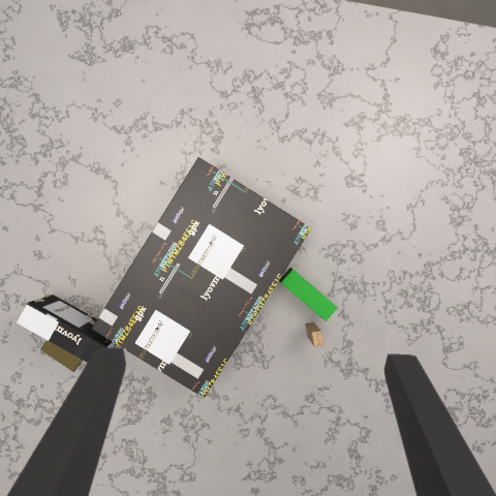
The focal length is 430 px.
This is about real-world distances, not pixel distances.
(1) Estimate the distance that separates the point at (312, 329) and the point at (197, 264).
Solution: 160 mm
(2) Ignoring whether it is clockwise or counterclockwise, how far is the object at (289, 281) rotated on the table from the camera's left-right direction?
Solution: 41°
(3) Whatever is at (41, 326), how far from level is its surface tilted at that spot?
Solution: 0°
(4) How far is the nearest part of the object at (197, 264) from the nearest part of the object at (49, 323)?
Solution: 10 mm
